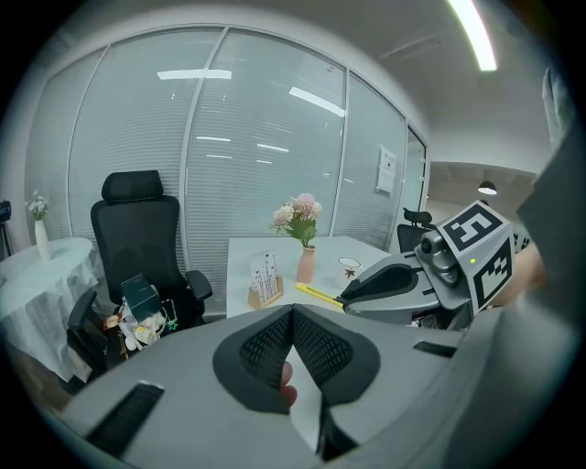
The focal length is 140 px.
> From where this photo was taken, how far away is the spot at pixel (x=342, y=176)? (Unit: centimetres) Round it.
~108 cm
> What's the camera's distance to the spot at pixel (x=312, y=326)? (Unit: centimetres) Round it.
~7 cm
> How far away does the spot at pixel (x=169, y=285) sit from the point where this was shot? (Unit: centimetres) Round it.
~63 cm
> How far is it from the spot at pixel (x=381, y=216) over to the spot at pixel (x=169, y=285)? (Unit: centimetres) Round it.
~201 cm
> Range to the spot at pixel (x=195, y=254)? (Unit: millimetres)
~805 mm
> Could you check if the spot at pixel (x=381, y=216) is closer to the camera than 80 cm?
No
